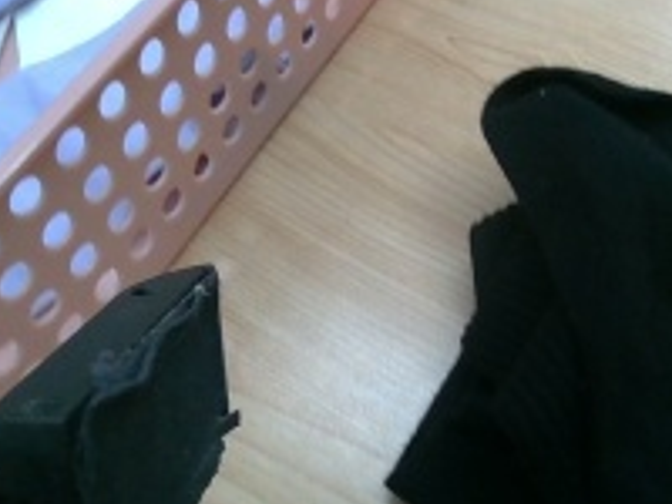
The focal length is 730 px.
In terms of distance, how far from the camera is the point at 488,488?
0.179 meters

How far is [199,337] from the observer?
0.092m

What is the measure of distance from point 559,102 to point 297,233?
0.310 feet

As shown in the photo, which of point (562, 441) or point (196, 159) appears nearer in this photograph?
point (562, 441)

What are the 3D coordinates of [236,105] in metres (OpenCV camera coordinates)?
(-0.029, -0.045, 0.231)

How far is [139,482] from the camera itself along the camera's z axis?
0.076m

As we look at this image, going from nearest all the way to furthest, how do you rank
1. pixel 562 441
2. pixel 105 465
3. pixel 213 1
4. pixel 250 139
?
1. pixel 105 465
2. pixel 562 441
3. pixel 213 1
4. pixel 250 139

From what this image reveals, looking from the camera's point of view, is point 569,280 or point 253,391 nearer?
point 569,280

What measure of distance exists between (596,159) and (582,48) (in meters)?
0.105

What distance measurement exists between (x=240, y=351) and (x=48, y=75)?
0.125m

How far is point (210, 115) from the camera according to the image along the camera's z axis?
22.1 cm

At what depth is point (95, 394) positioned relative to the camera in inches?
2.78

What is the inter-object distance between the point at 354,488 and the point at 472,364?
0.047m

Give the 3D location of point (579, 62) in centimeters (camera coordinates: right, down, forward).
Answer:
(8.9, -6.9, 25.7)

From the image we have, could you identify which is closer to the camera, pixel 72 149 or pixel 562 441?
pixel 562 441

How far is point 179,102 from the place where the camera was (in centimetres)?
20.7

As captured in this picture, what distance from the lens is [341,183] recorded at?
0.811ft

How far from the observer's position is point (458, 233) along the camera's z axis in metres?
0.231

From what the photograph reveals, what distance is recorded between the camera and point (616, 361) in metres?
0.150

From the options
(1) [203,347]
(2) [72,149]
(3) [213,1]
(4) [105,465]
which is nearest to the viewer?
(4) [105,465]

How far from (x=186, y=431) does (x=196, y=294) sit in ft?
0.055

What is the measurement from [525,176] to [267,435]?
102 millimetres

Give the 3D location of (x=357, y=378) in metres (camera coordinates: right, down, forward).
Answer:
(0.007, 0.037, 0.214)
